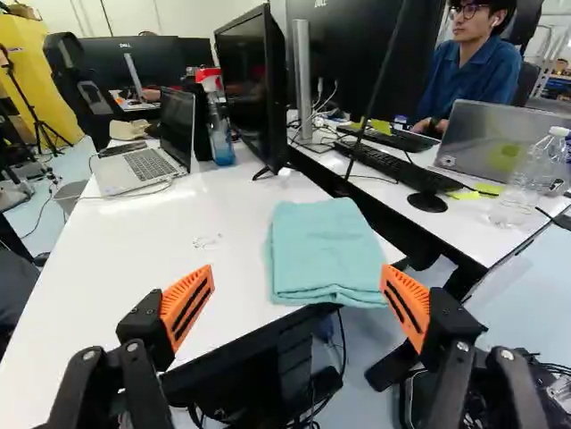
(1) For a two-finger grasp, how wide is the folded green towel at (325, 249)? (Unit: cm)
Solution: 21.4 centimetres.
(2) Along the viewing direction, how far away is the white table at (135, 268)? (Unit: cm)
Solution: 36.5 centimetres.
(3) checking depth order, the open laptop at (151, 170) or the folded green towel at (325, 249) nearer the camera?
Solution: The folded green towel.
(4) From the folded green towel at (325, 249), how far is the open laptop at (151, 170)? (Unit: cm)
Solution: 61.4 centimetres.
